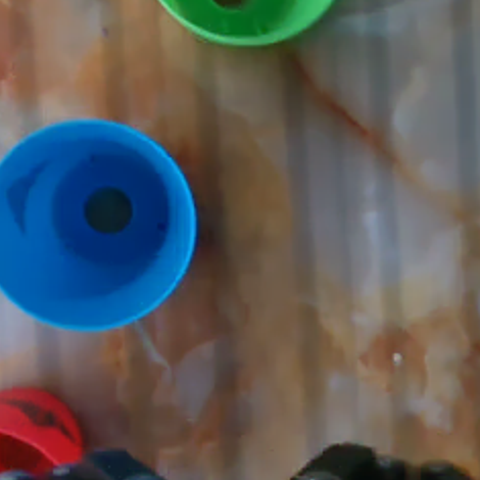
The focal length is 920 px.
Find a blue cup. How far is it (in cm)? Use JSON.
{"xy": [88, 207], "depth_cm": 41.1}
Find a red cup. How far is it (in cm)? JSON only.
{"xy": [17, 432], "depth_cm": 32.6}
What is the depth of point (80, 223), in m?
0.41
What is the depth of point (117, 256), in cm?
41.0
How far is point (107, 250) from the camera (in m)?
0.41
